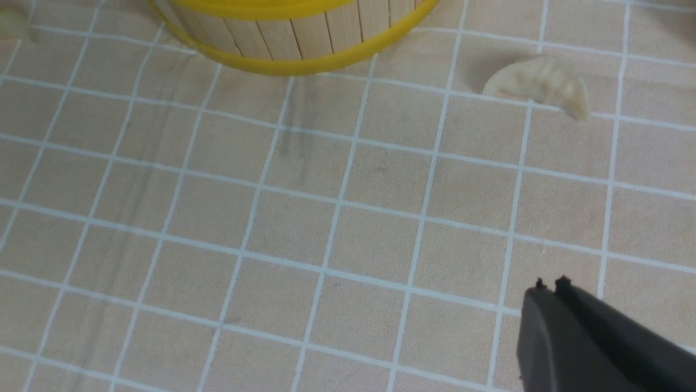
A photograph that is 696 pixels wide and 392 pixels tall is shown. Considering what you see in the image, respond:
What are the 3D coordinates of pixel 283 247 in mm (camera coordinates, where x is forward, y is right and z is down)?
(282, -43, 24)

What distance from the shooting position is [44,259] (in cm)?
29.3

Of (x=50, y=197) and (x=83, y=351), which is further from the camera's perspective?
(x=50, y=197)

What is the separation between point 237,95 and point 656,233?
0.255 m

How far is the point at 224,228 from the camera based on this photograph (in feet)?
0.945

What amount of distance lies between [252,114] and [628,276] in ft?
0.764

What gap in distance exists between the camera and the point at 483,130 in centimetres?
29.1

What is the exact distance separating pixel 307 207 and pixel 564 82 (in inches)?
6.64

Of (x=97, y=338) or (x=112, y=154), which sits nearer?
(x=97, y=338)

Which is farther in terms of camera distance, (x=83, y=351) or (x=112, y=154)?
(x=112, y=154)

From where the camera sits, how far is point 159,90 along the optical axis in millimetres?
318

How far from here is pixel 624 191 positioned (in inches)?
10.72

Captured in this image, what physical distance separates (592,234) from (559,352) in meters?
0.203

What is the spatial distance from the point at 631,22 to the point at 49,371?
0.395 metres

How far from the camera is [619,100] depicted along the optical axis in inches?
11.34

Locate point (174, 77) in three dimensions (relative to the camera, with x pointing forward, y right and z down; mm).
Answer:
(320, -119, -83)

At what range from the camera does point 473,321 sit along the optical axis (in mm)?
260

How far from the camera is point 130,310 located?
0.280m

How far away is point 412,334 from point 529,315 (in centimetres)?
16.9

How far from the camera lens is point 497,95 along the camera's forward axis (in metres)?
0.297

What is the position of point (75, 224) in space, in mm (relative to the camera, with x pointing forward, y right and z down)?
(298, -170, 12)
